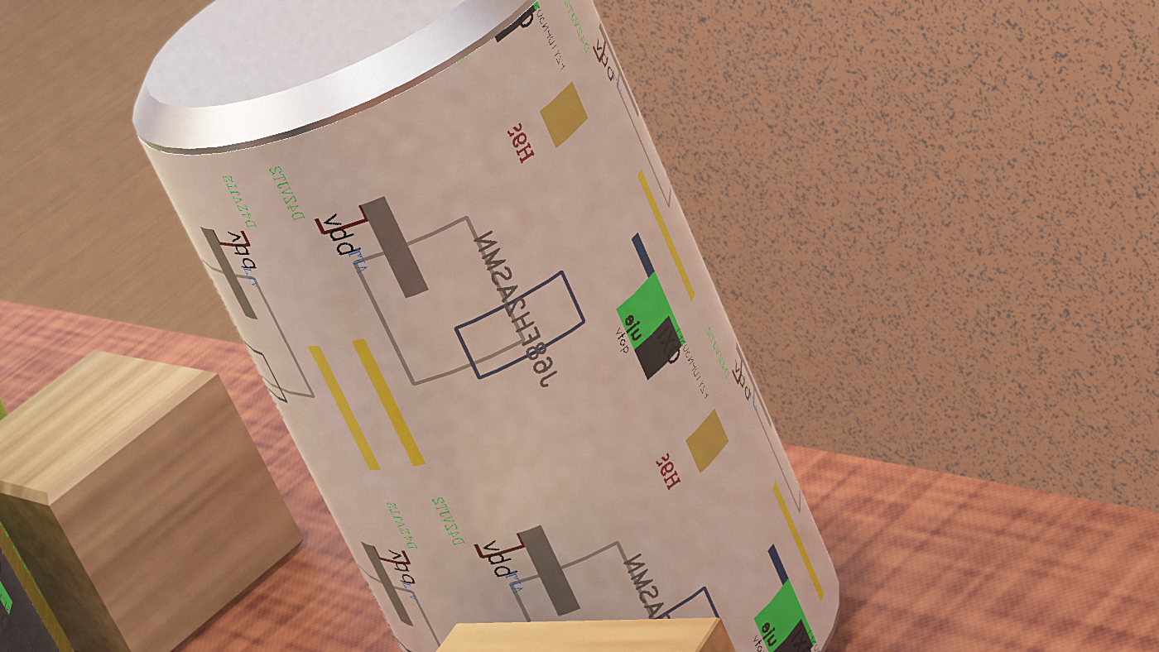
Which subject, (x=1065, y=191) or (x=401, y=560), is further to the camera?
(x=1065, y=191)

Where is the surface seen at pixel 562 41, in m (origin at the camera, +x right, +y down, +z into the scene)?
(-0.002, -0.039, 0.401)

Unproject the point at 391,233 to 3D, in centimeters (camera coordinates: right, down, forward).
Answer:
(-2.5, -1.2, 39.4)

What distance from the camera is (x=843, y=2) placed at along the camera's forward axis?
92.7 centimetres

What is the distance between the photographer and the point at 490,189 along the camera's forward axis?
39.5 centimetres

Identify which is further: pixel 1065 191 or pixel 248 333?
pixel 1065 191

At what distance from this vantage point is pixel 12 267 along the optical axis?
297.0 centimetres

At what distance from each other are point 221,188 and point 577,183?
1.89 inches

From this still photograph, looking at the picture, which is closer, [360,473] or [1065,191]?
[360,473]

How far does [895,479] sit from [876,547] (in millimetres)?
19

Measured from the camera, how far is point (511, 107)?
1.292 ft

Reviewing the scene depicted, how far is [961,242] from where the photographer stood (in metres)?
0.956

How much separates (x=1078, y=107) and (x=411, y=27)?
518mm

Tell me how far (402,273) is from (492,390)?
0.021 m

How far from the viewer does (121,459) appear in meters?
0.520

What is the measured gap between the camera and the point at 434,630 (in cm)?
43.1

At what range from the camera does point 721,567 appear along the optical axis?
1.401ft

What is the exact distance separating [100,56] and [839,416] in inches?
98.81

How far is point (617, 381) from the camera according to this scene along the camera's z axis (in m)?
0.411

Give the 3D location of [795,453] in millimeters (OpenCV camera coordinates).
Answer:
(37, 22, 507)
